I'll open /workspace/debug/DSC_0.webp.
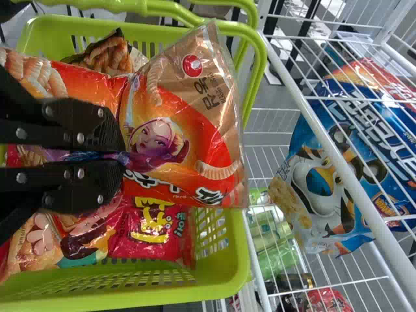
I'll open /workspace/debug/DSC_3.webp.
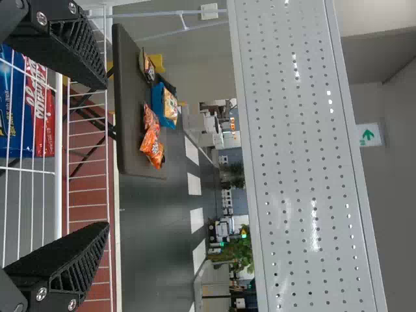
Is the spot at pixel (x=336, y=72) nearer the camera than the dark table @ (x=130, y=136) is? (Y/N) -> Y
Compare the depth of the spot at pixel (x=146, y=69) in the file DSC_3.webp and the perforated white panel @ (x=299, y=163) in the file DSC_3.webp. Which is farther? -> The spot at pixel (x=146, y=69) in the file DSC_3.webp
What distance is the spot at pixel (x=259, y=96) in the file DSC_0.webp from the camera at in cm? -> About 209.3 centimetres
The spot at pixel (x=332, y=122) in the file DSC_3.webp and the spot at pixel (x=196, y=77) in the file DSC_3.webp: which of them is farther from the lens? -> The spot at pixel (x=196, y=77) in the file DSC_3.webp
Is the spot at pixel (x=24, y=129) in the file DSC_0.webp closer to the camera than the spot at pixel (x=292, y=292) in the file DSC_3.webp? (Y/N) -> Y
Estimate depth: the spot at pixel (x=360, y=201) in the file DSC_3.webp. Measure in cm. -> About 40.6 centimetres
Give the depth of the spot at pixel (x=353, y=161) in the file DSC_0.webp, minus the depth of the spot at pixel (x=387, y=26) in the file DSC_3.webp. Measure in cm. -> -118.9 centimetres
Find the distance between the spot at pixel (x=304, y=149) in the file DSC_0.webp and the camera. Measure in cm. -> About 48.3 centimetres
